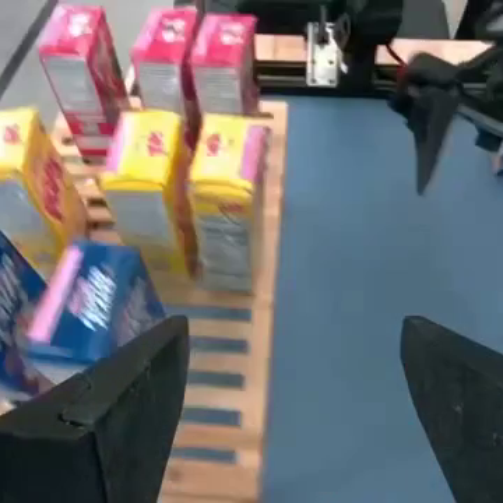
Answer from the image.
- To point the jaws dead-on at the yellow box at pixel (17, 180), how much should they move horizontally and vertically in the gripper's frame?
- 0.163 m left, 0.002 m up
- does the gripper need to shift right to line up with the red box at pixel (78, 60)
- No
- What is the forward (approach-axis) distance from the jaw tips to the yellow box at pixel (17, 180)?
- 0.190 m
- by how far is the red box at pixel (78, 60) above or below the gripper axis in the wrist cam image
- 0.080 m up
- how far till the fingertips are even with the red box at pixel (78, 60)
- 0.302 m
